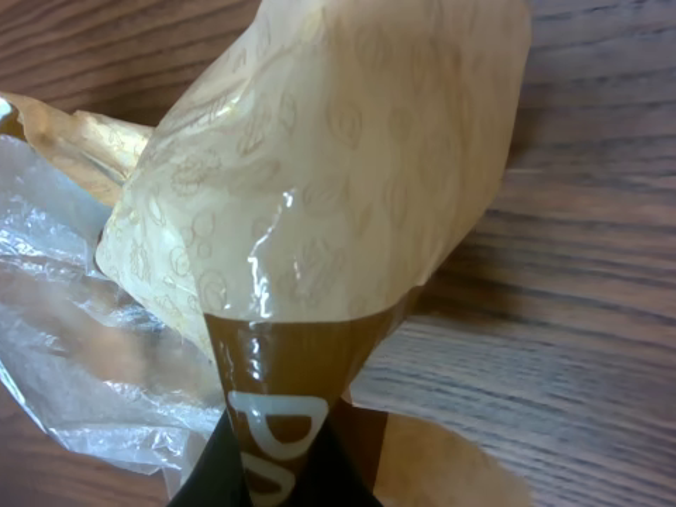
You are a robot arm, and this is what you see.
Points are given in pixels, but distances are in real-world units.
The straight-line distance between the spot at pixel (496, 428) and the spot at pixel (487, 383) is 17 mm.
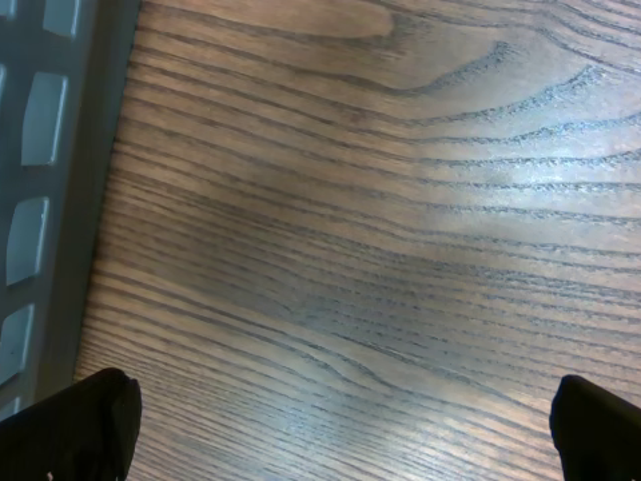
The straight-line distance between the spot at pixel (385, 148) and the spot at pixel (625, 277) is 98 mm.
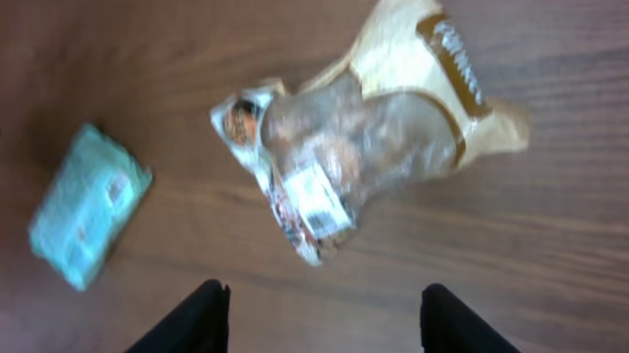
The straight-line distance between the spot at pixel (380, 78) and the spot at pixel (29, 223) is 396 mm.
